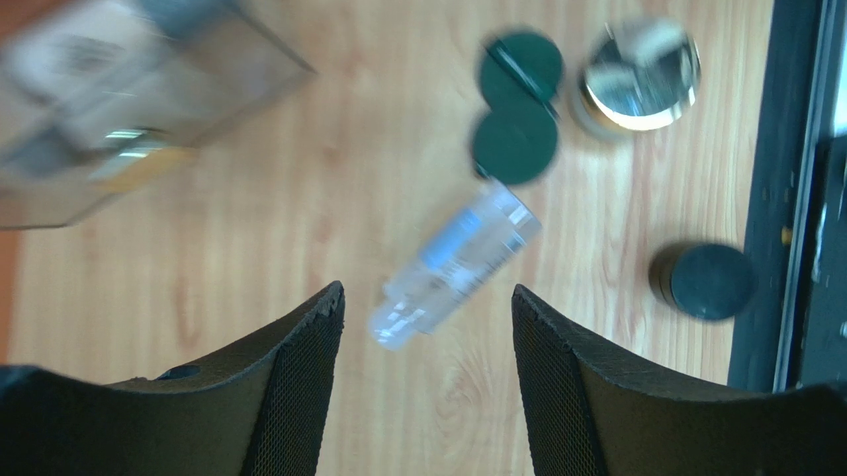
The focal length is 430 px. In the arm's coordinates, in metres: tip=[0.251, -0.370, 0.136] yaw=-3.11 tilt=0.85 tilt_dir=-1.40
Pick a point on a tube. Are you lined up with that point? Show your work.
Tube: at (457, 260)
Where the gripper would land if lowered straight down: (455, 269)
Gap right in the picture ≈ 0.001 m
Gap up in the picture ≈ 0.006 m
Picture right, in the arm's axes = (cos(yaw), sin(yaw)) = (cos(-3.11), sin(-3.11)) = (-1.000, -0.032)
Picture up, in the arm's axes = (-sin(yaw), cos(yaw)) = (0.032, -1.000)
Move = gap right × picture right + gap up × picture up = 0.001 × (-1.000, -0.032) + 0.006 × (0.032, -1.000) = (-0.001, -0.006) m
Target = tip + move = (0.251, -0.370) + (-0.001, -0.006) = (0.250, -0.376) m
Length of the move = √((-0.001)² + (-0.006)²) = 0.006 m
Lined up (within 0.02 m)? 0.006 < 0.02, so yes
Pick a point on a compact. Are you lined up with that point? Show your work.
Compact: at (515, 108)
Where the gripper would land if lowered straight down: (455, 269)
Gap right in the picture ≈ 0.033 m
Gap up in the picture ≈ 0.096 m
Picture right, in the arm's axes = (cos(yaw), sin(yaw)) = (cos(-3.11), sin(-3.11)) = (-1.000, -0.032)
Picture up, in the arm's axes = (-sin(yaw), cos(yaw)) = (0.032, -1.000)
Move = gap right × picture right + gap up × picture up = 0.033 × (-1.000, -0.032) + 0.096 × (0.032, -1.000) = (-0.030, -0.097) m
Target = tip + move = (0.251, -0.370) + (-0.030, -0.097) = (0.221, -0.467) m
Length of the move = √((-0.030)² + (-0.097)²) = 0.102 m
Lined up (within 0.02 m)? 0.102 ≥ 0.02, so no
